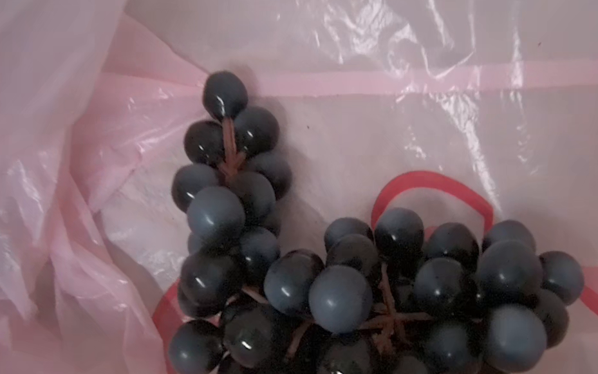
Determine whether the spot at pixel [197, 205] is positioned at a distance of less than 7.1 centimetres from the camera. (Y/N)
N
Where along the depth axis is the spot at pixel [550, 136], counting from the camera? No need to be exact. Tell me briefly.
It's 18 centimetres away.
How far away does the spot at pixel [347, 152] sit from the point where this was shot? No need to be exact. Tell me briefly.
It's about 19 centimetres away.
From where this photo was taken, how far away is the spot at pixel [360, 373]? No need to be exact. Tell me briefly.
It's about 12 centimetres away.
How far from the camera would you say the spot at pixel [270, 185] is? No need to be exact. Tell me briefly.
16 centimetres.
Camera-to-spot at pixel [380, 115] range? No need to be exact. Tell me briefly.
19 centimetres or so.
From where this photo was taken, how far away is the spot at pixel [429, 304]? No need to be exact. Tell me briefly.
The spot at pixel [429, 304] sits about 13 centimetres away.
Estimate the real-world distance between the spot at pixel [347, 152] and the spot at pixel [429, 304]. No need to be exact. Tell me briefly.
Estimated: 8 centimetres.
